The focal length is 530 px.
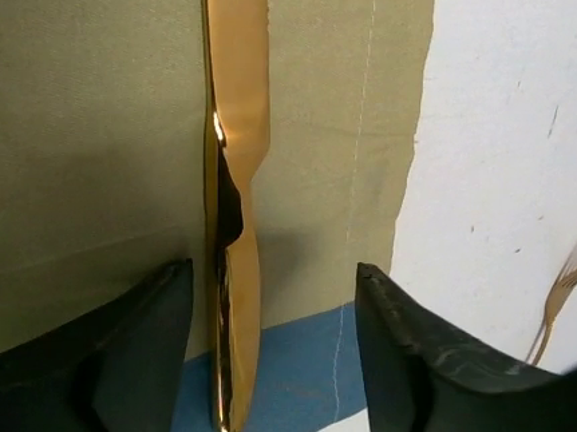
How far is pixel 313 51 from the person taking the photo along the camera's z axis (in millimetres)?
147

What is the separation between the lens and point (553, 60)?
22.5 centimetres

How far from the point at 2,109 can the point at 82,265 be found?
0.136 feet

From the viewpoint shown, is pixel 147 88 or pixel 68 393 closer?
pixel 68 393

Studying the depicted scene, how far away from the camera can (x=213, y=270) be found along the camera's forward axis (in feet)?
0.503

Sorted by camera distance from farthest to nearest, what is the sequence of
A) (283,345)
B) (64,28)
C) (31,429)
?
(283,345) → (64,28) → (31,429)

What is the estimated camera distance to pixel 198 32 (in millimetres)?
125

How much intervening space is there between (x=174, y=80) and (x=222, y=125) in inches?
0.70

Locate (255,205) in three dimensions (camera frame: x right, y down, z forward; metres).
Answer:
(-0.010, -0.003, 0.154)

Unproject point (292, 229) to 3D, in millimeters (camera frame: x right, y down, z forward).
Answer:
(1, 4, 167)

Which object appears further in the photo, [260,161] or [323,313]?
[323,313]

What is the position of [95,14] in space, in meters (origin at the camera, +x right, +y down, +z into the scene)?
(-0.041, -0.042, 0.110)

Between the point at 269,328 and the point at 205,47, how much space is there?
95 mm

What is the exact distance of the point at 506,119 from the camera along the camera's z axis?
0.220m

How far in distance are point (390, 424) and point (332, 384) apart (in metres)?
0.125

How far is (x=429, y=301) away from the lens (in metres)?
0.240

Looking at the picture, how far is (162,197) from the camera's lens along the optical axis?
13.5 cm

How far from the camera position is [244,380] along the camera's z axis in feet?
0.583

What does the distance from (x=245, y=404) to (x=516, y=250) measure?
6.58 inches

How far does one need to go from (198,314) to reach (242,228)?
0.099 feet

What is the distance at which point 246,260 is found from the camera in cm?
15.9

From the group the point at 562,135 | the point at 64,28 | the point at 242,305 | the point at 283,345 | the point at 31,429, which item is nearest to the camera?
the point at 31,429

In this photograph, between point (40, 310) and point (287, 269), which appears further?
point (287, 269)
